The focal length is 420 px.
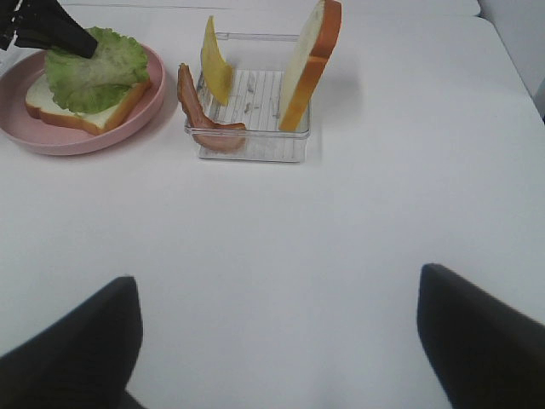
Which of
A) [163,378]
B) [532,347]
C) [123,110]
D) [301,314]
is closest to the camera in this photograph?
[532,347]

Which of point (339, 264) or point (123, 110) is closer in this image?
point (339, 264)

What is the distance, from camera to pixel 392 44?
0.620m

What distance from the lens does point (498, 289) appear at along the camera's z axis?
376 millimetres

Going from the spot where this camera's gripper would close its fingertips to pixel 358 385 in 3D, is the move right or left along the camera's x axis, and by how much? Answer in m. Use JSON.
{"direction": "right", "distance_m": 0.066}

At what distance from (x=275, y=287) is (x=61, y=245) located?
209 mm

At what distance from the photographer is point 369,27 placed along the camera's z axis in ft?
2.132

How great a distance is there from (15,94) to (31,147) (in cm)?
11.8

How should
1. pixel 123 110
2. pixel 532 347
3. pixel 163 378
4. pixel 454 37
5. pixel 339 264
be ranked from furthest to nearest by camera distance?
pixel 454 37 > pixel 123 110 > pixel 339 264 > pixel 163 378 > pixel 532 347

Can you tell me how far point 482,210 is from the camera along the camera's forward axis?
1.411 feet

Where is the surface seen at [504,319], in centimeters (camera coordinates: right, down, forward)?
(4.7, 2.6, 8.7)

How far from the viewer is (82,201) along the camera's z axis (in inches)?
17.48

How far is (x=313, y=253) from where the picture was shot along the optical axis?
401 millimetres

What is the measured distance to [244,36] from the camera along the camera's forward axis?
1.826ft

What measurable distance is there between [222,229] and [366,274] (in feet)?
0.470

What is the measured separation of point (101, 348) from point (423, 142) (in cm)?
45.9

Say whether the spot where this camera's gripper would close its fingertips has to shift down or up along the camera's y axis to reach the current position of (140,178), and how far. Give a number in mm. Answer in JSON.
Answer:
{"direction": "up", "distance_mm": 42}

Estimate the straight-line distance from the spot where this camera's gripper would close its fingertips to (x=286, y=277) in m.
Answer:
0.269

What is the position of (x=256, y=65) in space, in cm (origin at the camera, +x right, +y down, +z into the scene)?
(-2.2, -16.9, 58.5)

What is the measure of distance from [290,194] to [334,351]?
164 millimetres

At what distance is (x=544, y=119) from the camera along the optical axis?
53.2 cm

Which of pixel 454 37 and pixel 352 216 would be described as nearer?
pixel 352 216

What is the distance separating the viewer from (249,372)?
0.333 meters

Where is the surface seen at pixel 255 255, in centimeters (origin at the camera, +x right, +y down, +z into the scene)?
(-1.6, 6.3, 40.0)

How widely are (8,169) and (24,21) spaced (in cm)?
15.9

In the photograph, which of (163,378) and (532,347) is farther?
(163,378)

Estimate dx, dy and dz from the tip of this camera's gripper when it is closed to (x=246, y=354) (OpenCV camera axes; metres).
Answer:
(-0.021, 0.101, 0.222)
